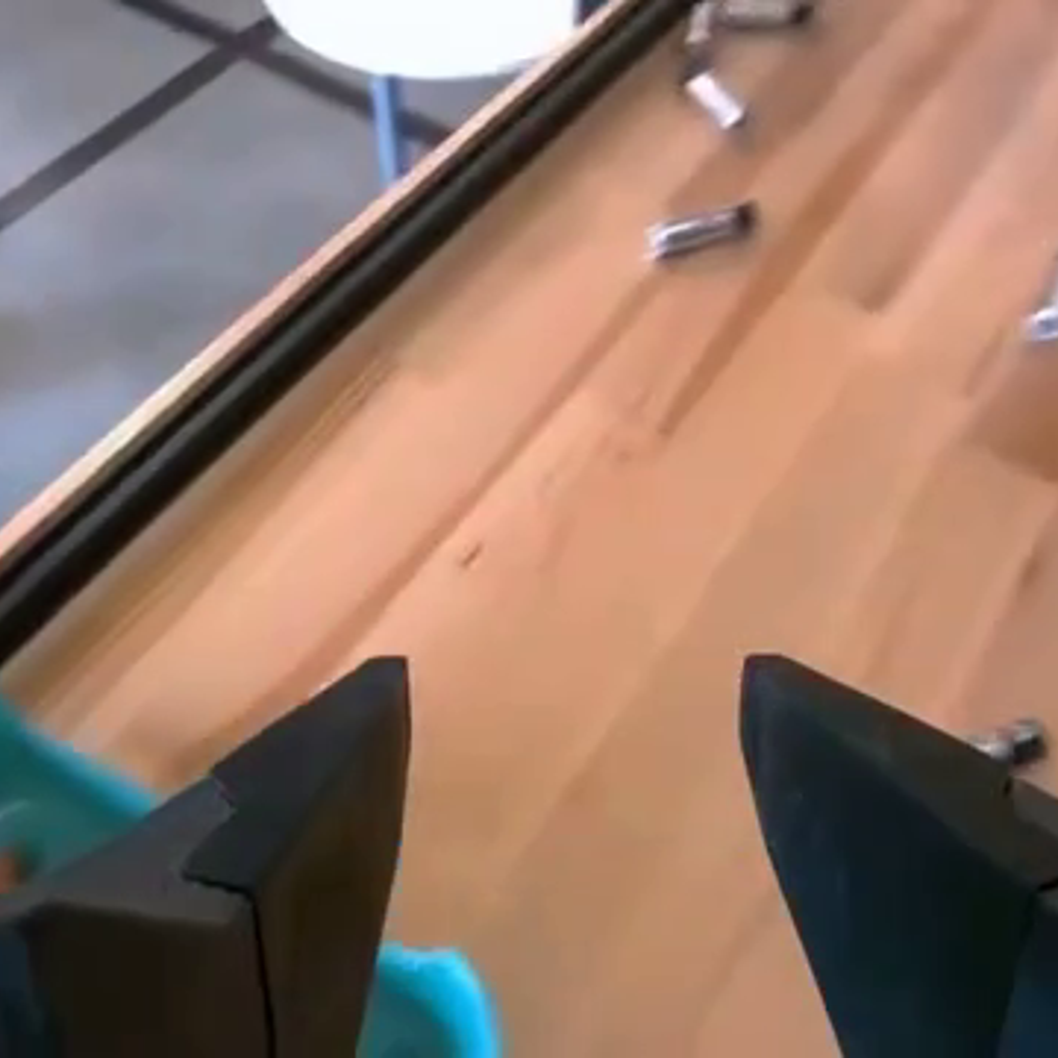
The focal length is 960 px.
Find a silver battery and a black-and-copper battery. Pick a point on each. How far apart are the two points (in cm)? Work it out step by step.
Silver battery: pixel (709, 92), depth ≈ 47.8 cm
Black-and-copper battery: pixel (683, 236), depth ≈ 42.6 cm
Offset in the image plane ≈ 9.2 cm
Depth offset = 47.8 - 42.6 = 5.2 cm
Distance = √(offset in the image plane² + depth offset²) = √(9.2² + 5.2²) = 10.6 cm
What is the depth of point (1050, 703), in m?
0.318
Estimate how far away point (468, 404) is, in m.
0.387
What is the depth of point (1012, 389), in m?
0.389
